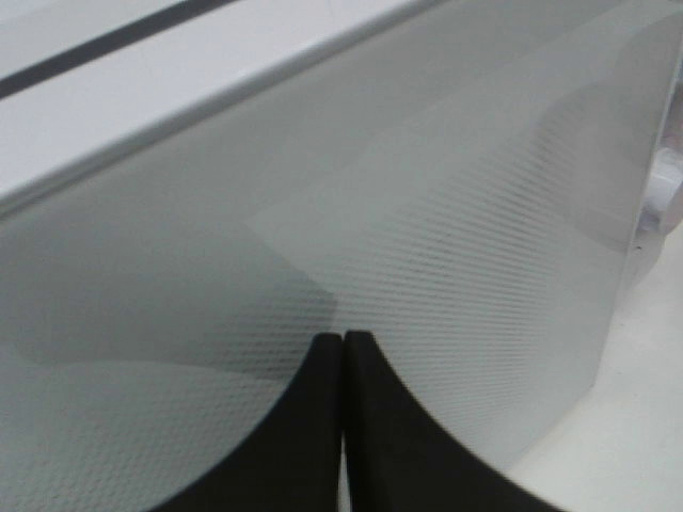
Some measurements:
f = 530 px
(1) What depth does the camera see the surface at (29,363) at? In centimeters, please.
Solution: 9.2 centimeters, roughly.
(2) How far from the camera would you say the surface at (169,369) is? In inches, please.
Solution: Close to 4.3 inches.
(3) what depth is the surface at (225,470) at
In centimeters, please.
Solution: The camera is 6.7 centimeters from the surface at (225,470).
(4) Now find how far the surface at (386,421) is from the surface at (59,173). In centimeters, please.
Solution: 6.3 centimeters or so.
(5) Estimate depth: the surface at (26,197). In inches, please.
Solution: The surface at (26,197) sits about 3.1 inches away.
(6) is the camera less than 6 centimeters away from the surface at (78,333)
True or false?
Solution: false
